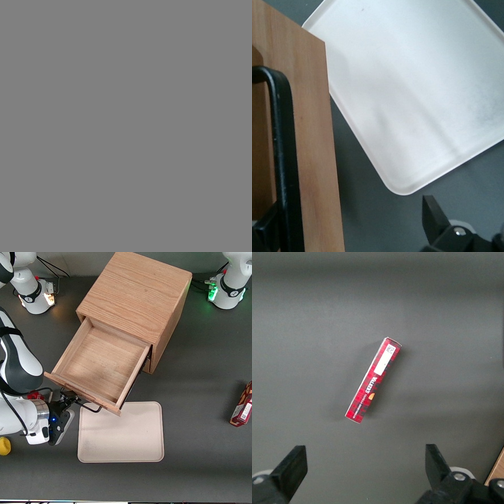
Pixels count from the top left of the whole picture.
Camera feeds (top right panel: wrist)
Comparing how far point <295, 100> and the handle at <284, 157> are from the camera, the nearer is the handle at <284, 157>.
The camera depth at point <401, 96> is 364 mm.
In this image, the depth of point <377, 197> is roughly 383 mm.
Along the camera's viewing axis, point <374, 118> is 383 mm out.
From where the picture was taken, point <393, 166> is about 371 mm away.
